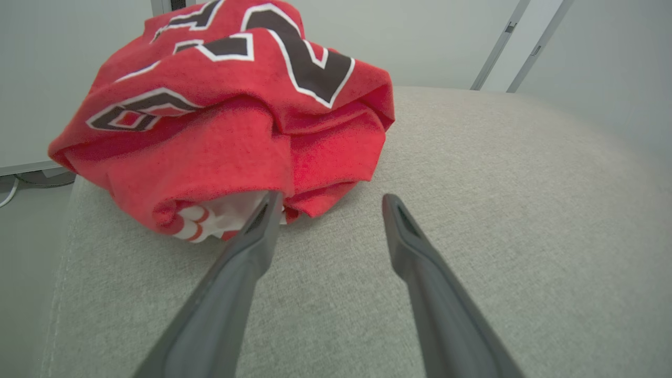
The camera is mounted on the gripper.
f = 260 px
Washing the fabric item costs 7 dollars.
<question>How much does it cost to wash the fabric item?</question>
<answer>7 dollars</answer>
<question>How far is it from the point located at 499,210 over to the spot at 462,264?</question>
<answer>approximately 0.09 meters</answer>
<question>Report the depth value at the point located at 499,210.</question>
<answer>approximately 0.23 meters</answer>
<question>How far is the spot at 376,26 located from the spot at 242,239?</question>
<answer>approximately 0.75 meters</answer>
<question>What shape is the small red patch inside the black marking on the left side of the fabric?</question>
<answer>Roughly a diamond</answer>
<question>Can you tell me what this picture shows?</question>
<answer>A crumpled red cloth with black and white markings lies on a pale grey surface, with two dark gripper fingers in the foreground.</answer>
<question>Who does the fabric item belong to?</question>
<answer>I can't tell from the photo</answer>
